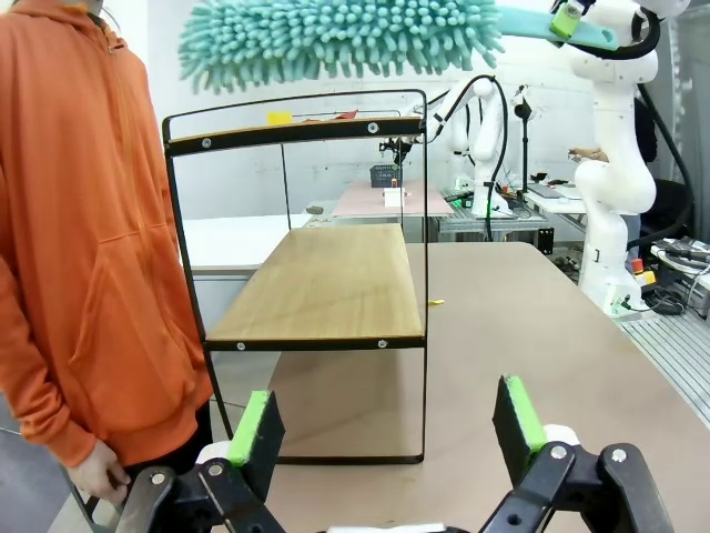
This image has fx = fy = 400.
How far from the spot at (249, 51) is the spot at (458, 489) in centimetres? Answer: 43.6 centimeters
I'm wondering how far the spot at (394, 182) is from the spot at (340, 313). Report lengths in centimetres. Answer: 236.2 centimeters
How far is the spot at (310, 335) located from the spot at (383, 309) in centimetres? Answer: 8.0 centimeters
